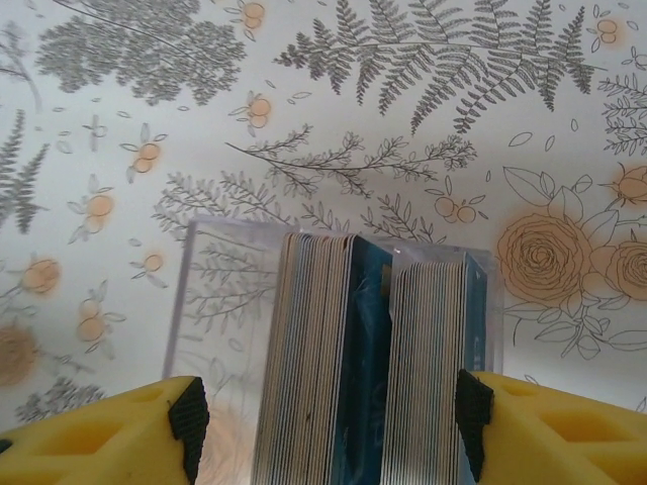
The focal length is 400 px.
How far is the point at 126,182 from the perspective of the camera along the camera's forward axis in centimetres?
20.0

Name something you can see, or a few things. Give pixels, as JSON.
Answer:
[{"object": "clear tray", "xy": [217, 304]}]

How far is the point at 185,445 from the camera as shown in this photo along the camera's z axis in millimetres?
81

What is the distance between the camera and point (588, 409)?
0.230 ft

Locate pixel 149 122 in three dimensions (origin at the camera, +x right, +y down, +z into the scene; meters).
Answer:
(-0.093, -0.063, 0.207)

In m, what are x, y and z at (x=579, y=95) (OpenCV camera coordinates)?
(0.123, -0.071, 0.190)

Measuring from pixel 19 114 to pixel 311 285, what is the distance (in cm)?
21.0

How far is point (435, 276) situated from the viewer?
122 millimetres

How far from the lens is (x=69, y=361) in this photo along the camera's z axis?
18.3cm

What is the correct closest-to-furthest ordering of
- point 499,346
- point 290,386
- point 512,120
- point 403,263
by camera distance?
point 290,386
point 403,263
point 499,346
point 512,120

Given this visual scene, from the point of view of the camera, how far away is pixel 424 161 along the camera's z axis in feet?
0.62

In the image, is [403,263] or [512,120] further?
[512,120]

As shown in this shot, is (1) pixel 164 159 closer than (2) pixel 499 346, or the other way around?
(2) pixel 499 346

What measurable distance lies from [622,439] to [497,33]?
20.0 centimetres

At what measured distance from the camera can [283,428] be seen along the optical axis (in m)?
0.10

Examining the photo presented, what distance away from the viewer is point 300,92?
0.665 feet

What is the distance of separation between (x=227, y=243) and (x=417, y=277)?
3.95 inches

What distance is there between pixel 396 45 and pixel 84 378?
224mm
